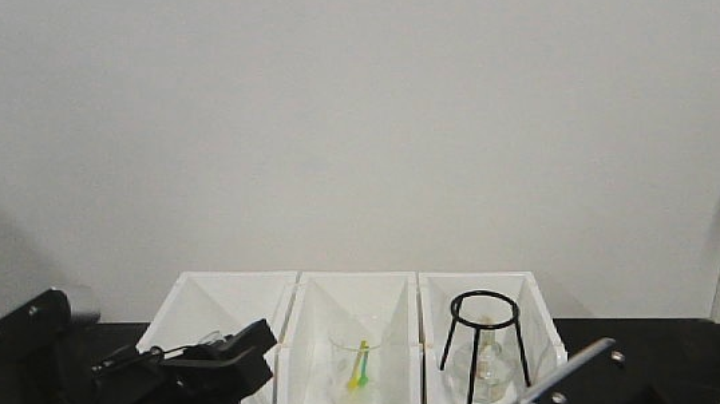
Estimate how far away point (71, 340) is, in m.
0.35
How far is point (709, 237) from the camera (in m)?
0.94
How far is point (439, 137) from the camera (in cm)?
87.5
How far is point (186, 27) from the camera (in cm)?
81.7
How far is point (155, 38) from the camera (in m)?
0.82
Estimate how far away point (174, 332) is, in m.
0.81
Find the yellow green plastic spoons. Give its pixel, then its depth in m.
(359, 377), 0.822 m
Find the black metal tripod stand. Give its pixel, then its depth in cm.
(455, 305), 88.7 cm
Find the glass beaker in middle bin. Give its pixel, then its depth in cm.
(347, 341), 90.2 cm
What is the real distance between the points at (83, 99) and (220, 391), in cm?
63.4
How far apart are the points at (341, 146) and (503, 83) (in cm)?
22.7
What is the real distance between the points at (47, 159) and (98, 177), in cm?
6.5
